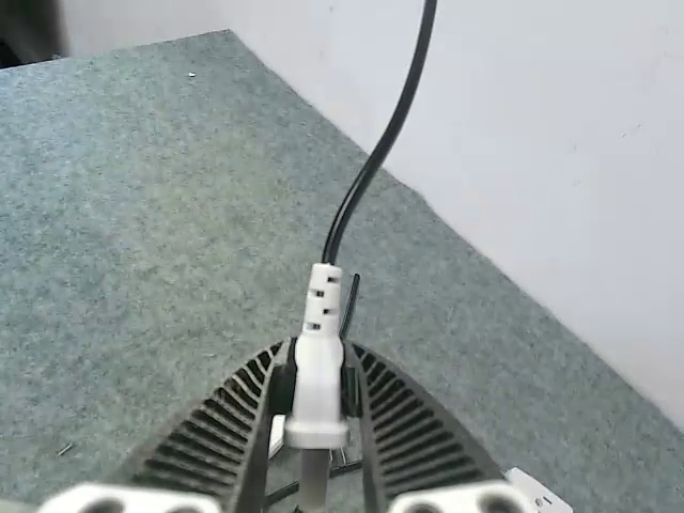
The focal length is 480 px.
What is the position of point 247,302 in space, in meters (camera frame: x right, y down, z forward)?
(-0.090, 0.039, 0.412)

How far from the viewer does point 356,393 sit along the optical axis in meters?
0.11

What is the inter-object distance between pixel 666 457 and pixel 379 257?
30.7 cm

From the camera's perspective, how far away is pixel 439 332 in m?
0.44

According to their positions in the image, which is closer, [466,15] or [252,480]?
[252,480]

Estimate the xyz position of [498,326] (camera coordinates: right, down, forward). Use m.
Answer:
(0.140, 0.066, 0.463)

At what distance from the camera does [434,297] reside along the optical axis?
465 mm

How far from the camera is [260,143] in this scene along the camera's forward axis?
54.6 centimetres

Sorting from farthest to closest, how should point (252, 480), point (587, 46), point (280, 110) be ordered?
point (280, 110) → point (587, 46) → point (252, 480)

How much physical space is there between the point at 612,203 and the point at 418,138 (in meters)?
0.21

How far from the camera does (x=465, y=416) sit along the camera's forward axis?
395 mm

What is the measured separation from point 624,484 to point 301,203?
0.38 m

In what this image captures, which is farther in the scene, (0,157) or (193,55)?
(193,55)

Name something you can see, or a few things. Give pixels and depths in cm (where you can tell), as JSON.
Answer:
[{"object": "white plug", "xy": [319, 314]}, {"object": "pale wall", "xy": [556, 160], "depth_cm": 42.7}]

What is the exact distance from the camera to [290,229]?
47.7cm

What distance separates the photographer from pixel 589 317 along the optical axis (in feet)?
1.52

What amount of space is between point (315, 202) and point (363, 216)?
0.05 metres

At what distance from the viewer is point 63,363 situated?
344 mm
